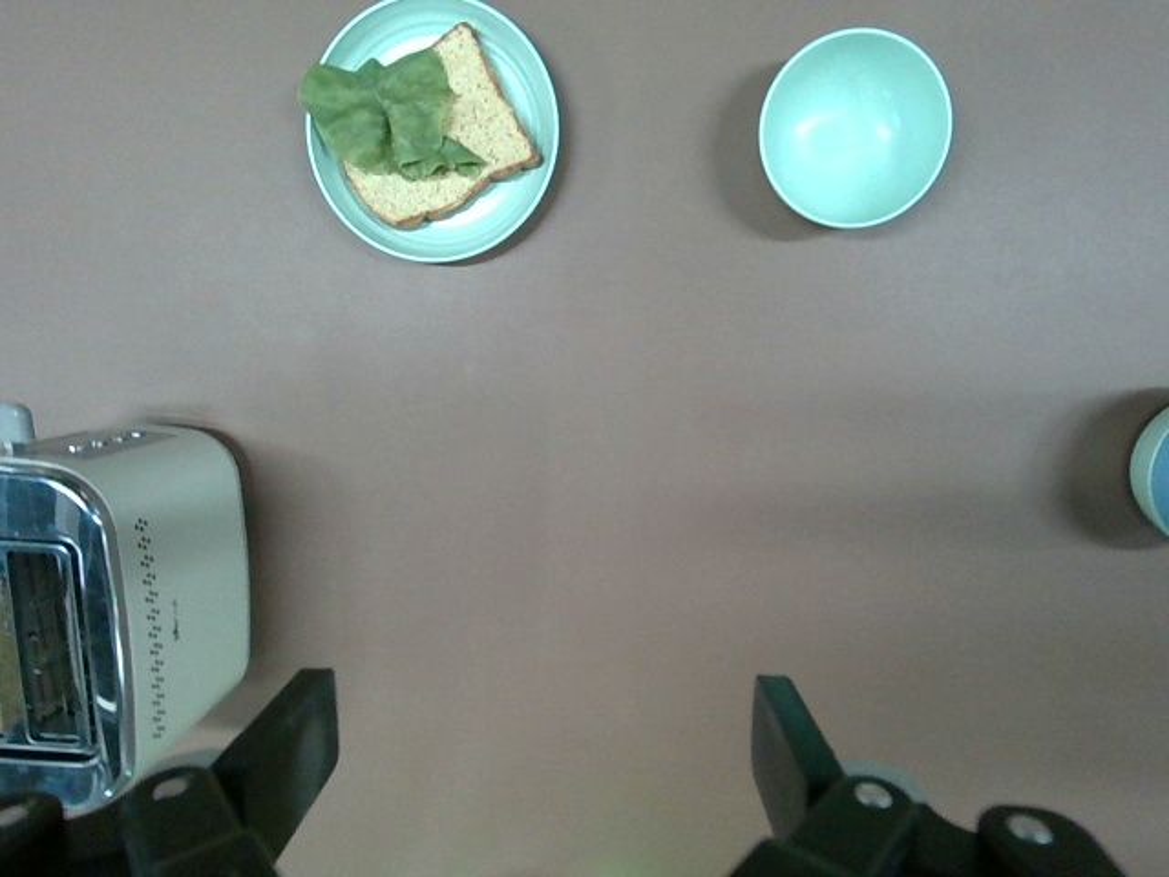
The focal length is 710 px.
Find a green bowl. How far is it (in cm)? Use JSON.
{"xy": [859, 114], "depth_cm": 53.5}
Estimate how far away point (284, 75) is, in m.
0.566
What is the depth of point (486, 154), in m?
0.547
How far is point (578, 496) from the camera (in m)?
0.613
